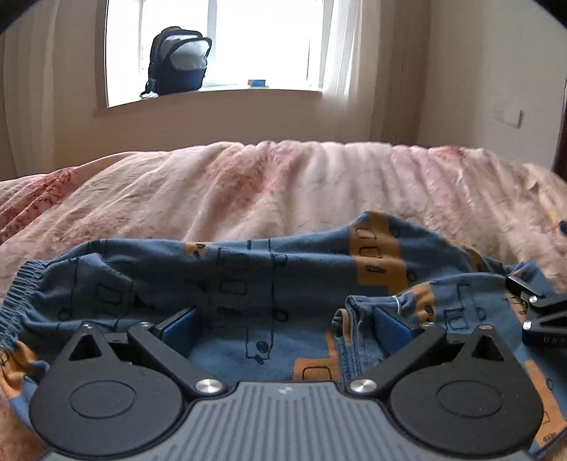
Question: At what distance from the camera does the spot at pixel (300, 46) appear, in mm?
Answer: The depth is 1674 millimeters.

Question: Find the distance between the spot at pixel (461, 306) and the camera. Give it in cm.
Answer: About 14.7 centimeters.

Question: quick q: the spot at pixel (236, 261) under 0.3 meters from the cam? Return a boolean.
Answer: True

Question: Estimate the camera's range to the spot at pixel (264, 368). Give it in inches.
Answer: 4.5 inches.

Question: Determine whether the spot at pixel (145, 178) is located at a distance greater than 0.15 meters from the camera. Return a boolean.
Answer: True

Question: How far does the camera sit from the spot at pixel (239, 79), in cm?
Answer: Depth: 173.2 centimeters.

